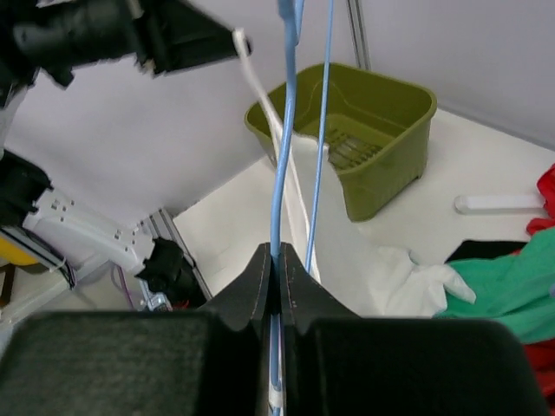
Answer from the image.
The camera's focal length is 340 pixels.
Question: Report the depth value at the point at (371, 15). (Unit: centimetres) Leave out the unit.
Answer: 88.9

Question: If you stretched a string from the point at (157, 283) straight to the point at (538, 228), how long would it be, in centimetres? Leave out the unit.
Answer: 66.3

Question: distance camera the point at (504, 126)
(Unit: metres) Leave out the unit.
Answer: 0.748

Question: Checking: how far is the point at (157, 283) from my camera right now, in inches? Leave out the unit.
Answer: 24.8

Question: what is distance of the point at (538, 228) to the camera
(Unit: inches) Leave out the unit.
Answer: 21.5

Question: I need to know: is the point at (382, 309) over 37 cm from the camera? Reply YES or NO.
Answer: YES

